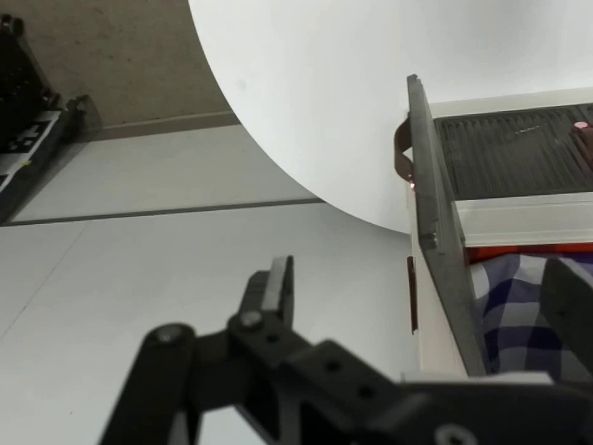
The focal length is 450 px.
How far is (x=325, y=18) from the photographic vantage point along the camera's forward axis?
0.66m

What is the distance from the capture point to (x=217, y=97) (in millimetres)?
1619

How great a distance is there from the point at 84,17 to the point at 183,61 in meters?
0.33

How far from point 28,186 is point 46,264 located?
1.453 feet

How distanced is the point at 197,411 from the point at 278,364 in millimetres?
28

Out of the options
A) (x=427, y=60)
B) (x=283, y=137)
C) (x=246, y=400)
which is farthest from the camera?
(x=283, y=137)

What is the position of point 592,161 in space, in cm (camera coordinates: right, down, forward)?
(35.6, -7.3, 52.1)

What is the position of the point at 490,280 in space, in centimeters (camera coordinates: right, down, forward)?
(21.5, 6.5, 49.0)

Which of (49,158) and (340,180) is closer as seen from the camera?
(340,180)

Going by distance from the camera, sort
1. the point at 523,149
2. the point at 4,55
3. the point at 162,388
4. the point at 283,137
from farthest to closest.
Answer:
the point at 4,55
the point at 283,137
the point at 523,149
the point at 162,388

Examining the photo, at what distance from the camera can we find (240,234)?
110.7 centimetres

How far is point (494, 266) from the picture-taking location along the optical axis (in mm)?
481

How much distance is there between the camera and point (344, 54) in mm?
689

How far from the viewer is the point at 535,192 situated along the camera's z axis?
502 millimetres

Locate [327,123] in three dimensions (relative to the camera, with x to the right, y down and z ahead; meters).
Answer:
(0.054, -0.167, 0.767)

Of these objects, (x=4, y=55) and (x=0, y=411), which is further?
(x=4, y=55)

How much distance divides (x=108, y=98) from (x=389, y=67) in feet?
4.36

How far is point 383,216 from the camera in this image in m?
0.86

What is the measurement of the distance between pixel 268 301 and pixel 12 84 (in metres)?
1.77

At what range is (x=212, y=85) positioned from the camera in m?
1.60

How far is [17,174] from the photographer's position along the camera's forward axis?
4.880 ft

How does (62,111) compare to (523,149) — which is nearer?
(523,149)

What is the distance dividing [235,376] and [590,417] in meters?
0.08
